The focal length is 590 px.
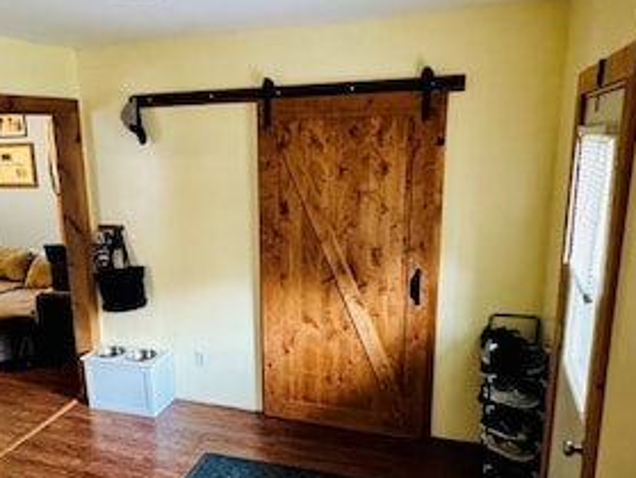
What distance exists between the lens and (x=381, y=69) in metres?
3.35

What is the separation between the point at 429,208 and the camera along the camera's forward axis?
3.41 m

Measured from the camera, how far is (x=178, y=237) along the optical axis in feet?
12.6

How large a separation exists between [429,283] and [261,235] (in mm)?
1044

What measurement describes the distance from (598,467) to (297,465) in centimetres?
192

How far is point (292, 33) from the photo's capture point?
11.3ft

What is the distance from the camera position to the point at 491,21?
3.21 m

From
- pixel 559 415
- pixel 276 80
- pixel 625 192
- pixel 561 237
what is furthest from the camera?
pixel 276 80

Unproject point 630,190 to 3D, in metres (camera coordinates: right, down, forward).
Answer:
(0.79, -0.12, 1.66)

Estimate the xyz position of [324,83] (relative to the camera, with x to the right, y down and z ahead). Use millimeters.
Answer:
(7, -858, 3433)

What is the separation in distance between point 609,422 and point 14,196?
6223 mm

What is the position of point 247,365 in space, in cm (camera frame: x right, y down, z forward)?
(-50, 87, 392)

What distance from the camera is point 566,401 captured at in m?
2.38

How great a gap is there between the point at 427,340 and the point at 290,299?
0.85m

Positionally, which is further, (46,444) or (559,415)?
(46,444)

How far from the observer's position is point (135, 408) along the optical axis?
152 inches

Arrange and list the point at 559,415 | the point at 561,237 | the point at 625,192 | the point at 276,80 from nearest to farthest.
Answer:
the point at 625,192
the point at 559,415
the point at 561,237
the point at 276,80

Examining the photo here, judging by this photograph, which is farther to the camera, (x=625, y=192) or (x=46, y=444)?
(x=46, y=444)

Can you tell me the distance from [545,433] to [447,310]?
928mm

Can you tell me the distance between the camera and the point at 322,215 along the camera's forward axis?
140 inches

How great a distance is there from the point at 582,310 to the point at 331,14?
6.09 feet

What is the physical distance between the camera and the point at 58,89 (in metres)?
3.66
